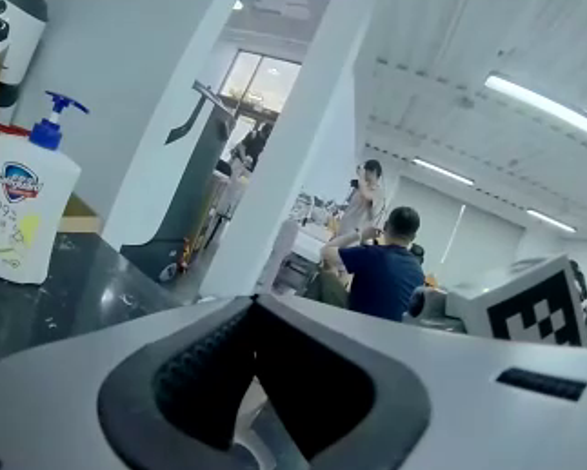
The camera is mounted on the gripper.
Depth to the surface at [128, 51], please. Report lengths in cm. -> 62.7
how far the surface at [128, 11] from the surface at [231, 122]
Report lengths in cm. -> 76.7
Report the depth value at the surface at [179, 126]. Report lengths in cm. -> 103.1
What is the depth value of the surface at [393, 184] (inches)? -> 178.3
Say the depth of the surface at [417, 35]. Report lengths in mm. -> 1974
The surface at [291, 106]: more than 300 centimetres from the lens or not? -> no
